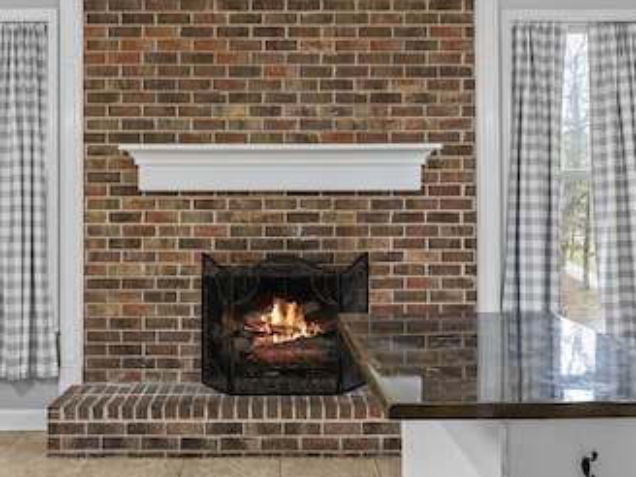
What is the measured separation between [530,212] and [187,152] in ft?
6.37

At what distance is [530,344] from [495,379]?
49cm

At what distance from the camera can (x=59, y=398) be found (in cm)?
395

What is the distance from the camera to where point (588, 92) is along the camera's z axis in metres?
4.37

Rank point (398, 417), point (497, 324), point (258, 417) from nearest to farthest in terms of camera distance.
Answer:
point (398, 417) < point (497, 324) < point (258, 417)

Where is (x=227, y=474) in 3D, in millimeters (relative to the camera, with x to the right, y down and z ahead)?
(-430, 1106, 3622)

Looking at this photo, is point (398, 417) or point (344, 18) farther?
point (344, 18)

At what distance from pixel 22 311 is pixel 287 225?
154 centimetres

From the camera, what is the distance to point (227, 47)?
416cm

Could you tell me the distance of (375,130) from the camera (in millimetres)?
4245

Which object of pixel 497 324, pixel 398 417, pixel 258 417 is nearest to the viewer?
pixel 398 417

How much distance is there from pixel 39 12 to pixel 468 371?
10.9 feet

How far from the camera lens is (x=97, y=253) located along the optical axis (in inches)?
165

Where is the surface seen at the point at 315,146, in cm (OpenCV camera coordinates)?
(-2, -50, 407)

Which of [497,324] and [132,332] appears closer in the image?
[497,324]

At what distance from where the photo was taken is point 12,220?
411cm

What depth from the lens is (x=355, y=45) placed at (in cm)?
420

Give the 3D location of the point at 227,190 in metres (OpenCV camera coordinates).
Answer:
(-0.50, -0.26, 4.14)

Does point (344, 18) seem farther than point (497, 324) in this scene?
Yes

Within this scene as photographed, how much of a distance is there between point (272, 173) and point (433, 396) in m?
2.57

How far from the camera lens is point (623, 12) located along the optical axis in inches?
169

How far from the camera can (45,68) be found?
4132 mm

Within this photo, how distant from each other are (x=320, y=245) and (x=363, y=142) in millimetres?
625
